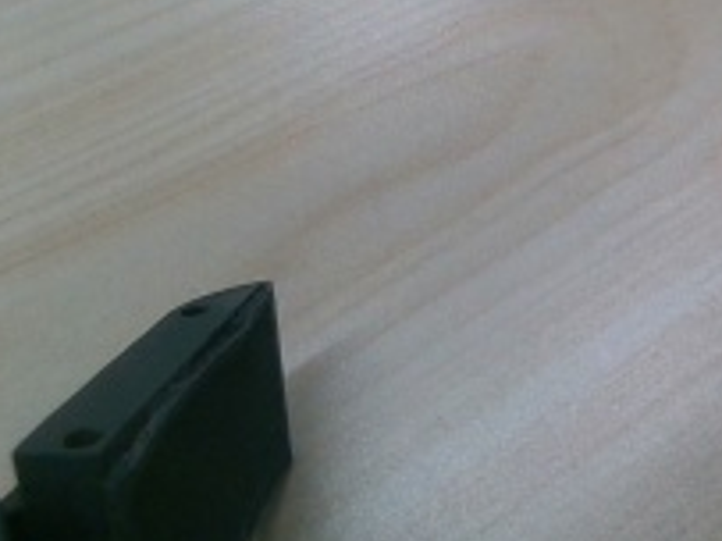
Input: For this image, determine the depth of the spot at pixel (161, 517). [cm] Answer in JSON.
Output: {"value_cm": 7.1}
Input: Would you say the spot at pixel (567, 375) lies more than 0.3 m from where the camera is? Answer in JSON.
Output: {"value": false}
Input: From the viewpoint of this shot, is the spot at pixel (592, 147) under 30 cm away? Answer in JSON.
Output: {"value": true}
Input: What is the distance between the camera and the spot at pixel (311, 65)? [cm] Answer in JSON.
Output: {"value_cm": 14.2}
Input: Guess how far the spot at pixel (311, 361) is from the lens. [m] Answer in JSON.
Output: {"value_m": 0.114}
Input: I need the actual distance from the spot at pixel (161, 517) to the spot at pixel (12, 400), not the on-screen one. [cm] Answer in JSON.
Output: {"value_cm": 5.8}
